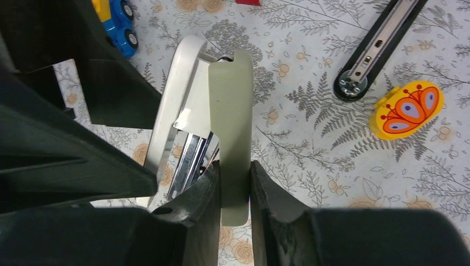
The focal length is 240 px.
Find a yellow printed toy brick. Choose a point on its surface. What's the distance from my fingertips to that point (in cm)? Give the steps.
Where the fingertips would meet: at (235, 165), depth: about 14.9 cm
Yellow printed toy brick: at (412, 103), depth: about 22.7 cm
Ahead = object depth - fingertip depth = 22.7 - 14.9 = 7.8 cm
Right of the fingertips: about 16.8 cm
Down from the fingertips: about -4.9 cm
Total distance = sqrt(ahead^2 + right^2 + down^2) = sqrt(7.8^2 + 16.8^2 + (-4.9)^2) = 19.2 cm
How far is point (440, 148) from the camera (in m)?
0.244
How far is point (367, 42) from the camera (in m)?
0.269
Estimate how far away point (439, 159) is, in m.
0.244
